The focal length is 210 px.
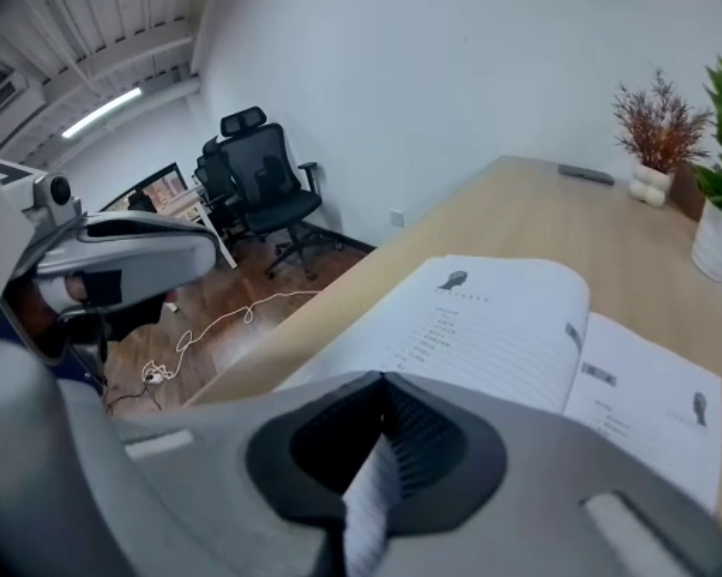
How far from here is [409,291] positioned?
208 mm

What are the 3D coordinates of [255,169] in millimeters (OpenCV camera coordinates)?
(-842, -903, 1441)

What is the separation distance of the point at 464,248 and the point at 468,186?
9.51 inches

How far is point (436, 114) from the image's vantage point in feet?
2.03

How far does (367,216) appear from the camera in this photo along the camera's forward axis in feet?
4.36

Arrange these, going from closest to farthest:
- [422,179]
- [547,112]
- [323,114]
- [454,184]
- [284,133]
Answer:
[547,112] < [454,184] < [422,179] < [323,114] < [284,133]

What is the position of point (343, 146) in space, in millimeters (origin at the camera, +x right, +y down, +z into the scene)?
(-118, -821, 1077)

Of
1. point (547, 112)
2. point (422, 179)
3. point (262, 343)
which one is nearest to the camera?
point (262, 343)

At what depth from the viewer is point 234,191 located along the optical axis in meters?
1.54

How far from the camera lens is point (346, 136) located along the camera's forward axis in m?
1.01

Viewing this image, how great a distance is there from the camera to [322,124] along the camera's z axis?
107.4cm

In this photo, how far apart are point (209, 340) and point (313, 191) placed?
53.85 inches

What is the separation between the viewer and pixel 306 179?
1.54m

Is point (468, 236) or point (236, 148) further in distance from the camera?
point (236, 148)

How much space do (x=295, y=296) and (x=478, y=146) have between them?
1.41 meters

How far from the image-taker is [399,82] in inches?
24.31

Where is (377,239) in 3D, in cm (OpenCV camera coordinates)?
(10.8, -33.5, 140.9)

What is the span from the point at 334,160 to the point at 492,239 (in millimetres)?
1258

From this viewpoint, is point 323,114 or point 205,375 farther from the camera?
point 205,375

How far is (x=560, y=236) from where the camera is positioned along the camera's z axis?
216 millimetres

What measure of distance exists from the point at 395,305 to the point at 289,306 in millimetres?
1377

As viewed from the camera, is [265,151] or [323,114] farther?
[265,151]

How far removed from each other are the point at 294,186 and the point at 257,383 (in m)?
1.72
